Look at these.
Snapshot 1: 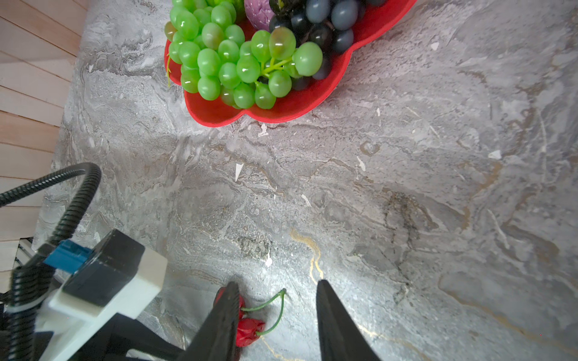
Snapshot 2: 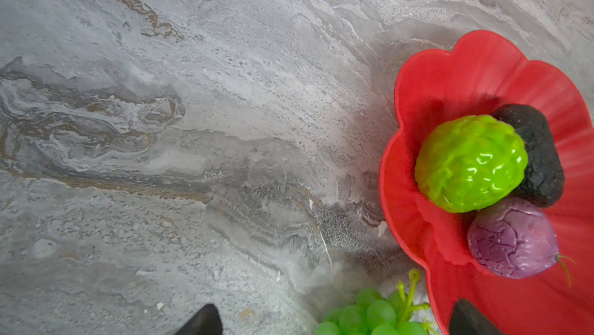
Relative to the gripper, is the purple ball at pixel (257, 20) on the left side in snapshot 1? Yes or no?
Yes.

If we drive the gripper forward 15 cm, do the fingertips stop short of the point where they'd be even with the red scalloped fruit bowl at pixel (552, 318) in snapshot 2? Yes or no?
No.

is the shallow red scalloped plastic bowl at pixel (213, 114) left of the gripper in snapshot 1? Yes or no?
Yes.

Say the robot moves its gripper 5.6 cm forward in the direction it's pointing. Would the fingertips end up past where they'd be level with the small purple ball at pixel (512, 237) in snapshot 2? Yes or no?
No.

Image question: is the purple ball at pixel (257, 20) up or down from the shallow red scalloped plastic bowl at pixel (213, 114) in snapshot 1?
Up.

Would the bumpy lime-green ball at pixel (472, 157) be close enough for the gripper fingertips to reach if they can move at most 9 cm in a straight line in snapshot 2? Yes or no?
No.

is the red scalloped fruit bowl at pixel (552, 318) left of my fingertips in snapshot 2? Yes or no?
No.

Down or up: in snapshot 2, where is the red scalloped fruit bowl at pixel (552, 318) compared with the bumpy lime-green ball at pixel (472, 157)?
Down.

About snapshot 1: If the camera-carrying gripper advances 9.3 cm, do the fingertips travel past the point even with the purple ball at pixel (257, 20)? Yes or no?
No.

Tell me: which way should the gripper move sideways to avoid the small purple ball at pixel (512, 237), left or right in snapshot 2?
Left.

